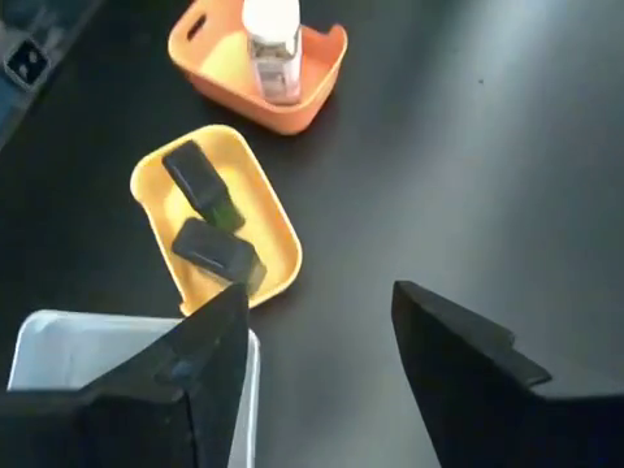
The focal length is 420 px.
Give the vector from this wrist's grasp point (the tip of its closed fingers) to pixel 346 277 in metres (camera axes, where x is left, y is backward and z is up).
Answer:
(-0.030, -0.286, -0.022)

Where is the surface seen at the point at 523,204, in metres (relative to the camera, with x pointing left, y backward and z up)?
(-0.200, -0.419, 0.028)

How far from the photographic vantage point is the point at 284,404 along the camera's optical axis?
0.360 m

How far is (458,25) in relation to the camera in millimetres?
487

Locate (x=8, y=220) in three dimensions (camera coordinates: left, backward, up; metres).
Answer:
(0.315, -0.408, 0.014)

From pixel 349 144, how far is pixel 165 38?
9.99 inches

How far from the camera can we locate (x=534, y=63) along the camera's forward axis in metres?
0.471

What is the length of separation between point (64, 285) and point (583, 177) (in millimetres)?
514

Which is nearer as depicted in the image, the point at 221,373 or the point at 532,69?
the point at 221,373

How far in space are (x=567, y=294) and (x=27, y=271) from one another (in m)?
0.508

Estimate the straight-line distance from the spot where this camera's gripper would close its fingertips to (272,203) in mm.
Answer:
255

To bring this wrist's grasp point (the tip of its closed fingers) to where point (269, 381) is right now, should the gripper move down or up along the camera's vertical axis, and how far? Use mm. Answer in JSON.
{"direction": "down", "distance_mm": 110}

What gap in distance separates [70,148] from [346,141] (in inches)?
11.63

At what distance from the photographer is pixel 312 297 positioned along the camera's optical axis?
38.9 cm

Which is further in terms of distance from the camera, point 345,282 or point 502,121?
point 502,121

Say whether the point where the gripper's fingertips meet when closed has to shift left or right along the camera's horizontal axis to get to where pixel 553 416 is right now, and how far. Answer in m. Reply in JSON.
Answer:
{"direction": "right", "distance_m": 0.029}

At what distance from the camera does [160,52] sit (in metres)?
0.473

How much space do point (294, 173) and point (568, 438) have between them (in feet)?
1.272

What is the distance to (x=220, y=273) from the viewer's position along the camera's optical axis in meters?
0.308

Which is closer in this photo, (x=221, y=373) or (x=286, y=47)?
(x=221, y=373)

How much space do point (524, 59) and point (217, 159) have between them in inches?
13.64

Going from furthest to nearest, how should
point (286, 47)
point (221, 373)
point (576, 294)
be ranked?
point (576, 294) > point (286, 47) > point (221, 373)

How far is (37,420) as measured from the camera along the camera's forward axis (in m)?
0.033

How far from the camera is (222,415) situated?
0.078 m

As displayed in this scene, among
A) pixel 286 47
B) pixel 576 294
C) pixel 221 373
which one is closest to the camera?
pixel 221 373

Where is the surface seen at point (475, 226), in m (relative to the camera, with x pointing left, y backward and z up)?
(-0.153, -0.412, 0.007)

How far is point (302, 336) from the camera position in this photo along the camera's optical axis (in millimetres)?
378
